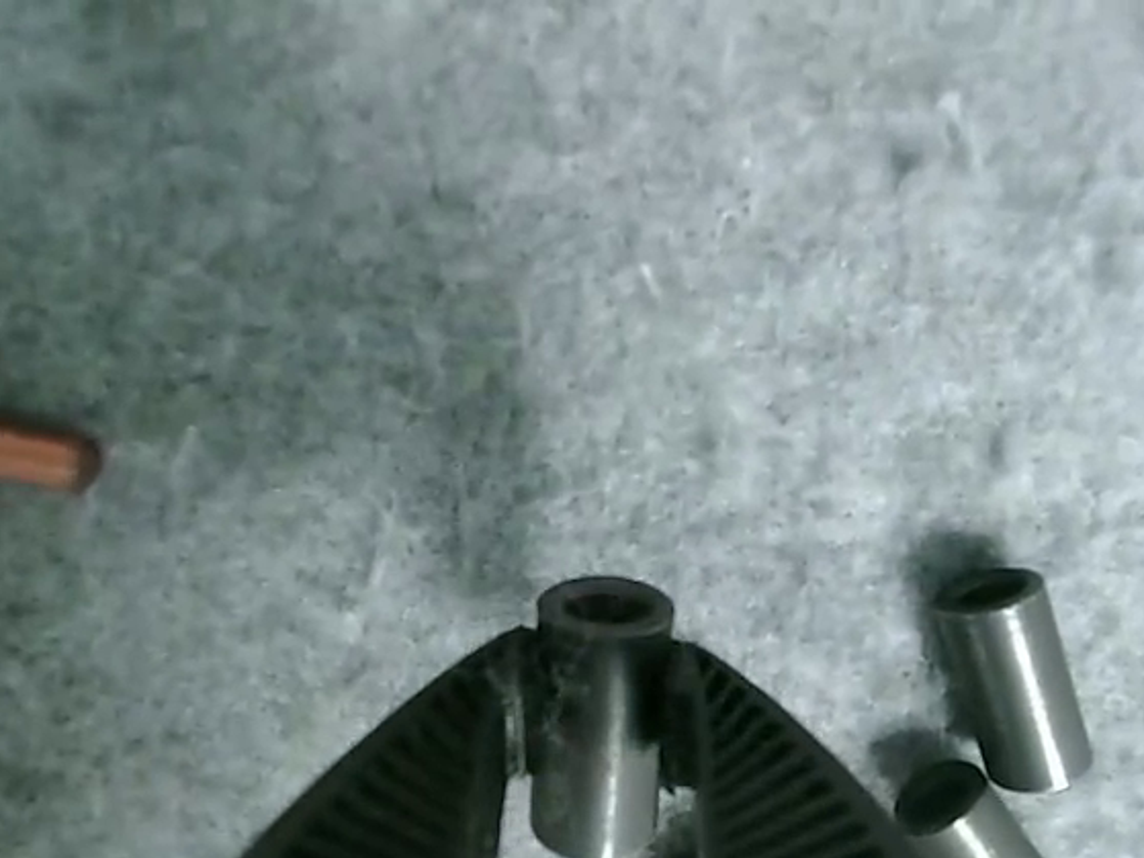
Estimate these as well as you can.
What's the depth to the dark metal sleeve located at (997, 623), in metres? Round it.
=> 0.15 m
